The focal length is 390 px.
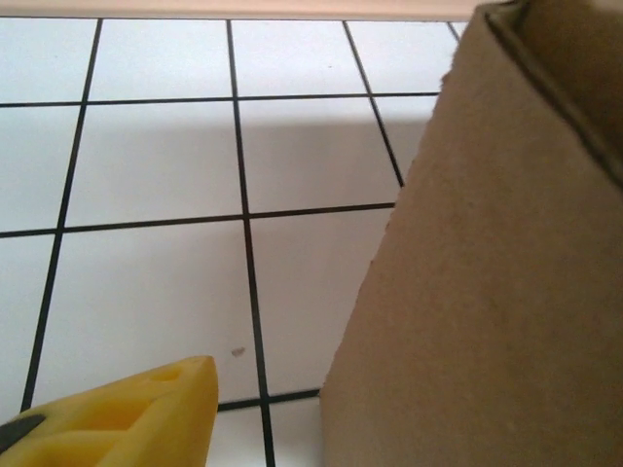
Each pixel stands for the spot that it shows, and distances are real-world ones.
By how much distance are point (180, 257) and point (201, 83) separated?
5.56 inches

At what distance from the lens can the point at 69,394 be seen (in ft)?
0.543

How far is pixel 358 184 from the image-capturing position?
0.243 m

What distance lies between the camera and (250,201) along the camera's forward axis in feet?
0.745

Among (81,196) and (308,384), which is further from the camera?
(81,196)

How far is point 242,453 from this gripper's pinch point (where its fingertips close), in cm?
9.3

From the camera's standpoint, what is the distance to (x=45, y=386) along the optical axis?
166 millimetres

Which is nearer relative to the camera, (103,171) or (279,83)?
(103,171)

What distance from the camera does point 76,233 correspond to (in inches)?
8.08

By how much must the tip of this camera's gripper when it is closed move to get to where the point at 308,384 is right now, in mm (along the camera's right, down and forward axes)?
(-2, 35, 84)

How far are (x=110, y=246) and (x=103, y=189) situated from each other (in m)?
0.040

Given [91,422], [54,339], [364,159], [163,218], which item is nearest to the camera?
[91,422]

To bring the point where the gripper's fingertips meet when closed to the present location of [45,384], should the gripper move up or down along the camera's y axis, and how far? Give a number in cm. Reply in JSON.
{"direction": "down", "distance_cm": 3.1}

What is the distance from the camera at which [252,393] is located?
0.173 meters

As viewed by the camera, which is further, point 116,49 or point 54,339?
point 116,49

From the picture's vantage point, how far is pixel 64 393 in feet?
0.543

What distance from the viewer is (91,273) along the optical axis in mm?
195

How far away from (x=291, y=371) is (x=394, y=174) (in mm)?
140

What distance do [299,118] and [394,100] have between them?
0.076 m

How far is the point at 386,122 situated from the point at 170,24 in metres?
0.192

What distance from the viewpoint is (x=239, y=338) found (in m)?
0.186

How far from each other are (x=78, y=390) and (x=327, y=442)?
111 mm

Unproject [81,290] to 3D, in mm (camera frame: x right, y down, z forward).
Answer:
(-113, 27, 190)

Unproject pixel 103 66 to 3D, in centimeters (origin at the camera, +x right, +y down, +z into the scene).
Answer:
(-14.8, -12.2, 27.5)

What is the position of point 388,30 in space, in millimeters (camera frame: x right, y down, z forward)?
(69, -180, 335)

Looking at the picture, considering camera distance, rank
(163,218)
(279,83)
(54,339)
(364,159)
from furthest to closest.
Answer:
(279,83) → (364,159) → (163,218) → (54,339)

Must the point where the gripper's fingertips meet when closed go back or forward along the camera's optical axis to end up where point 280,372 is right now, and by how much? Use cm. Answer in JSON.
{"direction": "forward", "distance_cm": 8.6}
